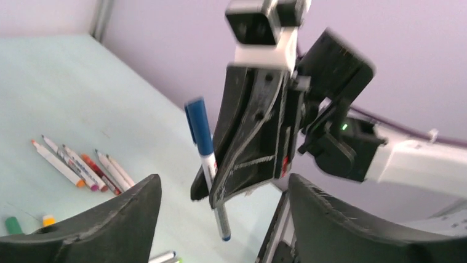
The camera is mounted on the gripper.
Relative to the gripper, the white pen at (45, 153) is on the left.
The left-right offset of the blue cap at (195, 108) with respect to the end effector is 0.02 meters to the left.
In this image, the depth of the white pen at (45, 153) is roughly 0.42 meters.
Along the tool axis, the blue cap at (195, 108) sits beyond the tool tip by 0.04 meters.
